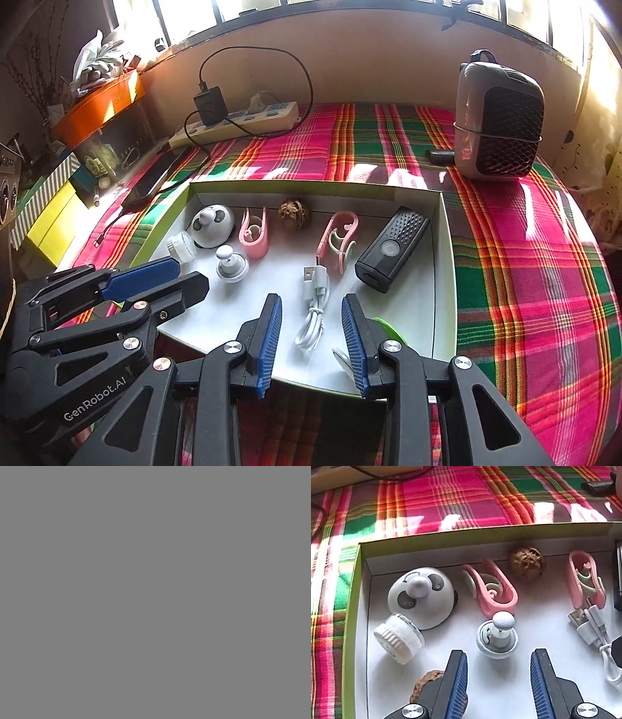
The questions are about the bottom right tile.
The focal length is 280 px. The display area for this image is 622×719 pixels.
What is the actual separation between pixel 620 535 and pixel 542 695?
0.186 meters

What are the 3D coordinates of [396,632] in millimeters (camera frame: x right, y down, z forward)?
(-39, 22, 150)

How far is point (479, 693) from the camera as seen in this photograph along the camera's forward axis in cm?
15.5

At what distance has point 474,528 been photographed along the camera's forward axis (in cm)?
19.3

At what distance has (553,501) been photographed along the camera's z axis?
0.286 meters

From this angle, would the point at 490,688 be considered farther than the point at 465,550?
No

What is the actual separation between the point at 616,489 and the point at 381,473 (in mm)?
295

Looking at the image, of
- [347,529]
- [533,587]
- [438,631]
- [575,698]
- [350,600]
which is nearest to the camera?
[575,698]

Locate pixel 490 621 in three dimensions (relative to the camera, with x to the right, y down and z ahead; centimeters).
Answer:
(1.4, 1.8, 16.8)

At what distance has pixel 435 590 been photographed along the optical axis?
0.179 m

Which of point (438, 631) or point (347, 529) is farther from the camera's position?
point (347, 529)

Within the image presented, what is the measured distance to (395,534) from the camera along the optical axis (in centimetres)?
24.2

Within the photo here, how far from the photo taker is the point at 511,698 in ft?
0.503

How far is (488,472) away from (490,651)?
0.251 m

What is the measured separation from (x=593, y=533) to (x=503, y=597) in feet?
0.327

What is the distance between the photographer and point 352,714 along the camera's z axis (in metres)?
0.121

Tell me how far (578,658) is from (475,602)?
8.1cm

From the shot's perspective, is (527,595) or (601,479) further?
(601,479)

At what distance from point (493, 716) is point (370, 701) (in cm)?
7.3

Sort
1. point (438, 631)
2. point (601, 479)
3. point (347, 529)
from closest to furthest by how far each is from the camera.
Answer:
point (438, 631) → point (347, 529) → point (601, 479)

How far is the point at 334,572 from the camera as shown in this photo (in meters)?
0.217

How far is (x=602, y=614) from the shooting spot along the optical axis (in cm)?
18.8

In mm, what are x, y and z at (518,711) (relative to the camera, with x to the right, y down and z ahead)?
(29, 69, 148)
